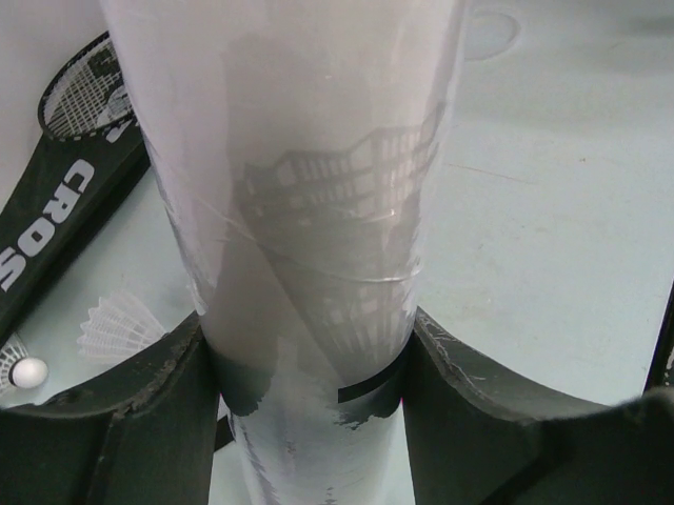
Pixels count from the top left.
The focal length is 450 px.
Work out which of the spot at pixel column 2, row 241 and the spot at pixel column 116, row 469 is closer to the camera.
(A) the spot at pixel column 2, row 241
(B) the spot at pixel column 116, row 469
B
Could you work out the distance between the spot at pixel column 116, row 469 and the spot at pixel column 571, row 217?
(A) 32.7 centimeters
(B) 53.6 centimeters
A
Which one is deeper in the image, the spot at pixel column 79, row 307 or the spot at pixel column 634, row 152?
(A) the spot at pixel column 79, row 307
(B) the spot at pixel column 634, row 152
A
